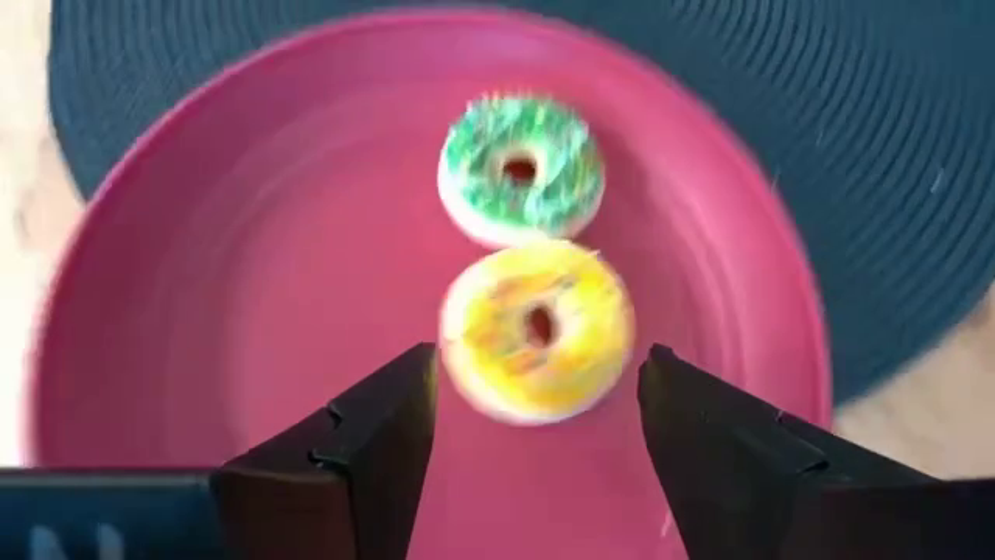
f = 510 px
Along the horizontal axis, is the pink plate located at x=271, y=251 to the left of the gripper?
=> Yep.
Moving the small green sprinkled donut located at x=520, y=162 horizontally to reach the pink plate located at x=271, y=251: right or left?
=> Left.
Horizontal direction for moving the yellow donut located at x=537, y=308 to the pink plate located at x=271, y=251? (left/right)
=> Left.
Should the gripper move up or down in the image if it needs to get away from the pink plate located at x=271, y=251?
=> Down.
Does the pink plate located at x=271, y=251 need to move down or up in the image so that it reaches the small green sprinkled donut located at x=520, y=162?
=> Up.
